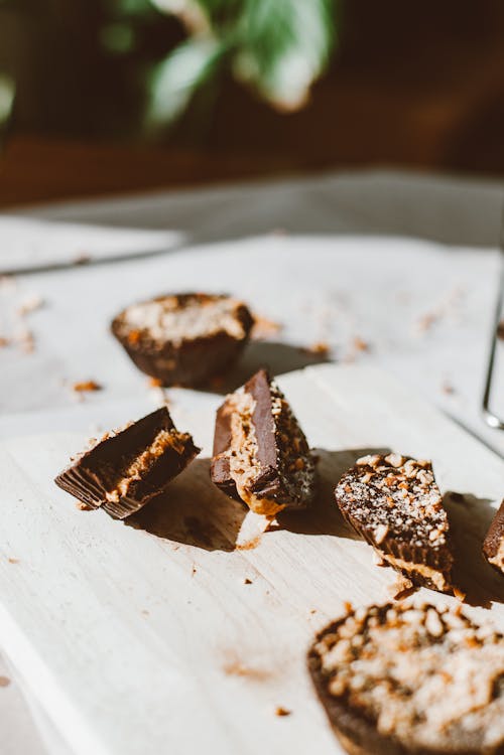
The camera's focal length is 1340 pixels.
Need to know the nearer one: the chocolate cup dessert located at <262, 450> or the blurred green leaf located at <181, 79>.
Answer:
chocolate cup dessert
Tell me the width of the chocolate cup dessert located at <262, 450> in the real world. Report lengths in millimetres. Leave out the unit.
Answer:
30
